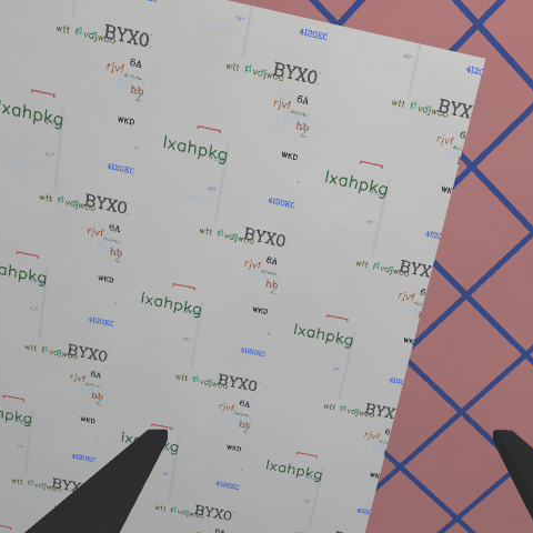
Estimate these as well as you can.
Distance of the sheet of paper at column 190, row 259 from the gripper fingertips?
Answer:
0.121 m
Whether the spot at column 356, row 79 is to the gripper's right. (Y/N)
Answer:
Y
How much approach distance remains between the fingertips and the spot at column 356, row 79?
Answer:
0.099 m
